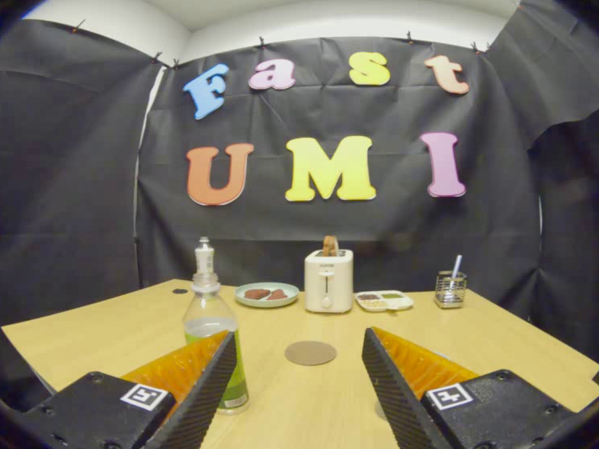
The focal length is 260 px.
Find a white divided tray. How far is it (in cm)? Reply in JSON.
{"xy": [383, 301], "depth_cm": 67.0}
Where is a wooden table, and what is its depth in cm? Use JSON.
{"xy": [504, 337], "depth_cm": 36.1}
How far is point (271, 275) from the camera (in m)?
0.981
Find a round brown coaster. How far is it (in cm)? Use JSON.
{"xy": [311, 353], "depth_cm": 41.3}
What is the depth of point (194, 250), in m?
1.021
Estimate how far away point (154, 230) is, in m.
1.038
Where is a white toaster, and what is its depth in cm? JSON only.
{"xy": [328, 281], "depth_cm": 63.7}
